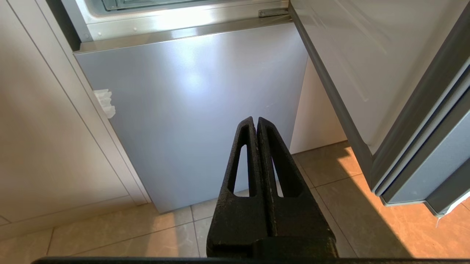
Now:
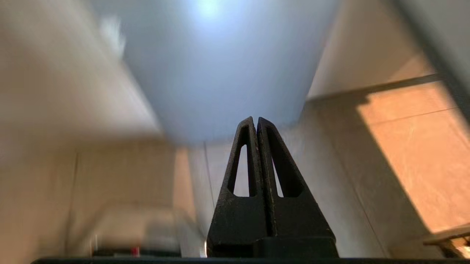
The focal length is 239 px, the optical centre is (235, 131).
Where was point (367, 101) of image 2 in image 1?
[347, 153]
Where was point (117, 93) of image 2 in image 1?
[103, 158]
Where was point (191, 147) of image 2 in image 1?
[178, 211]
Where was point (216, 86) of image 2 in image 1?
[200, 146]
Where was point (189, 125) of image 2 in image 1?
[175, 187]
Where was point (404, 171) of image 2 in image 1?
[395, 219]
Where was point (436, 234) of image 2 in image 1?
out of view
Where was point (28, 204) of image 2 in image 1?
out of view
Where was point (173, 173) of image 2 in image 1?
[158, 241]
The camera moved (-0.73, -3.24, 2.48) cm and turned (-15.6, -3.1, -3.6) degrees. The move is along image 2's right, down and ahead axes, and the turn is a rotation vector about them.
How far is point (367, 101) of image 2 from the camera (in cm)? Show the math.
Same point in image 1: (347, 153)
Lens distortion: small
Corrected for the turn = (347, 153) rotated by (15.6, 3.1, 3.6) degrees = (365, 95)
Shift in y = 95 - 101 = -6 px, too small to triangulate
Estimated depth ≈ 125.4 cm
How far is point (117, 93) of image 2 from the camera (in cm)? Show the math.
Same point in image 1: (103, 158)
Lens distortion: small
Corrected for the turn = (103, 158) rotated by (15.6, 3.1, 3.6) degrees = (119, 85)
Shift in y = 85 - 93 = -8 px, too small to triangulate
Estimated depth ≈ 86.5 cm
